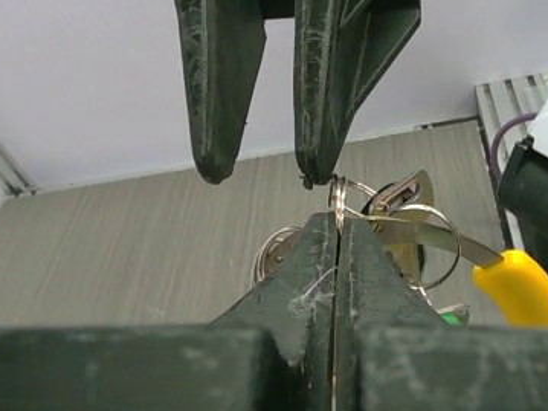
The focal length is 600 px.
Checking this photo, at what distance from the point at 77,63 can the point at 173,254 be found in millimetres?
296

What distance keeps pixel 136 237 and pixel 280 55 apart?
0.297m

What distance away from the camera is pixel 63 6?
30.01 inches

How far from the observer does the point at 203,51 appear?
14.3 cm

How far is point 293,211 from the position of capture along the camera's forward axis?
73.1 cm

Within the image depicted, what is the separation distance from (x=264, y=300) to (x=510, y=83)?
760 mm

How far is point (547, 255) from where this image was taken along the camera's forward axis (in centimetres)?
52.3

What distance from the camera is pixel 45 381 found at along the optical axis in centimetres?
3.4

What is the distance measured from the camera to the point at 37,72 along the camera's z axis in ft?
2.753

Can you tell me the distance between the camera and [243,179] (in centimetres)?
80.4

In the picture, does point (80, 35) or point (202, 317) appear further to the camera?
point (80, 35)

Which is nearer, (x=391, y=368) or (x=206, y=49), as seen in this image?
(x=391, y=368)

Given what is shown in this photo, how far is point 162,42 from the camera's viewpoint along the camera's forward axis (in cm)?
78.2

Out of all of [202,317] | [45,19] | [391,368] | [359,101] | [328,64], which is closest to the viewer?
[391,368]

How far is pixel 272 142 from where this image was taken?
2.742ft

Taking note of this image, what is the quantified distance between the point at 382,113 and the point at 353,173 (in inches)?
4.27

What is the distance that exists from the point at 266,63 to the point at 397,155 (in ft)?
0.692

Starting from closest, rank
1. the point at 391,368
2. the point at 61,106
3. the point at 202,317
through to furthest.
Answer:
the point at 391,368, the point at 202,317, the point at 61,106

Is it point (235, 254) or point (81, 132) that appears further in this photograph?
point (81, 132)

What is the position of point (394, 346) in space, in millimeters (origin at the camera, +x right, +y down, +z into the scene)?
(7, 8, 35)

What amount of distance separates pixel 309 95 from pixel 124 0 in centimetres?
67.7

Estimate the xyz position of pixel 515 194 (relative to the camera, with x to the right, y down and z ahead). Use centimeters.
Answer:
(20.4, -0.9, 48.7)

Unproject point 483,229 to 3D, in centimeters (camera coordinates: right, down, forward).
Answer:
(22.4, 2.6, 62.3)
